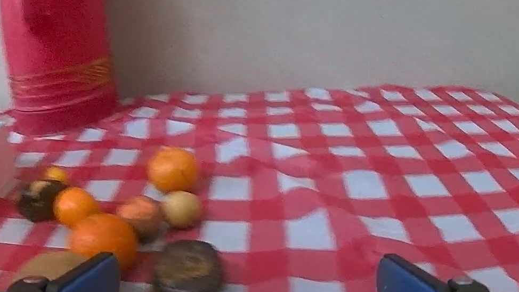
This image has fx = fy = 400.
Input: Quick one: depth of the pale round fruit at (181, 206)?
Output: 10.3in
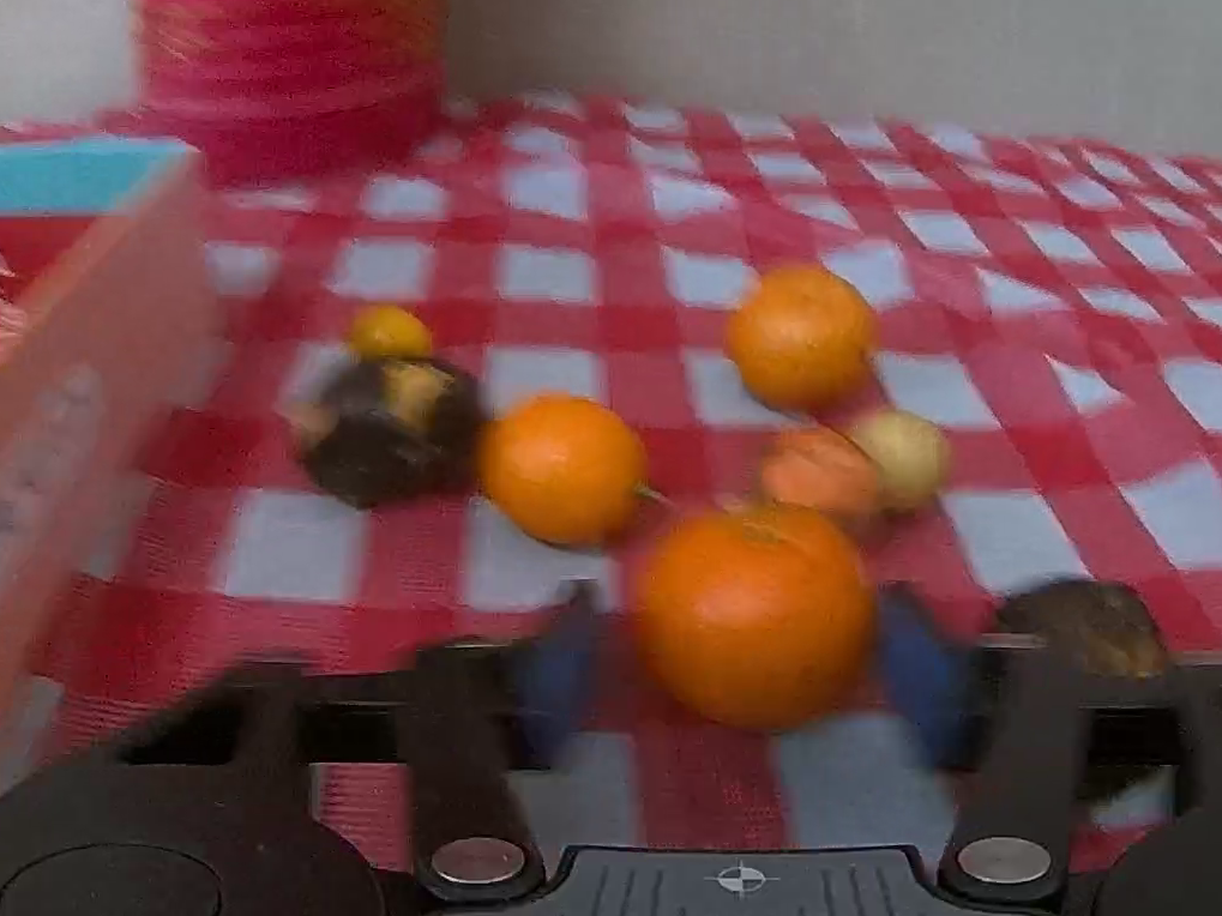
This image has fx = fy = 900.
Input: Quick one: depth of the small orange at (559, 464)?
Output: 6.9in
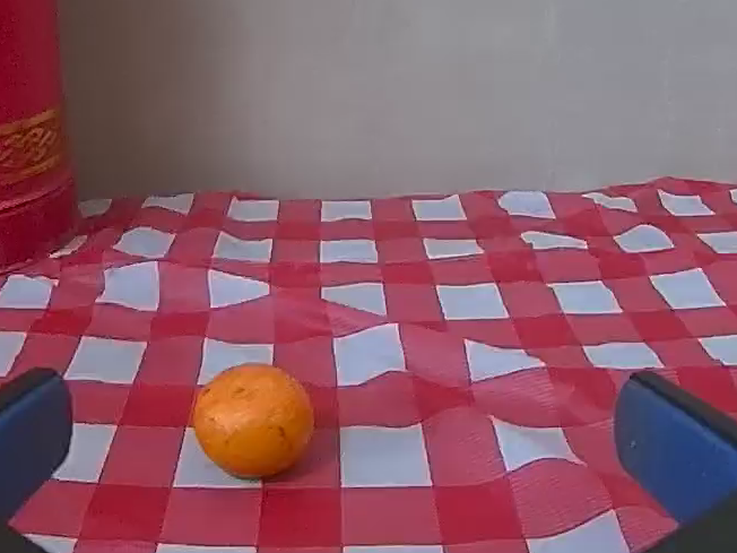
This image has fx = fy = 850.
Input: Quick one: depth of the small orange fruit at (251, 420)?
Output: 10.2in
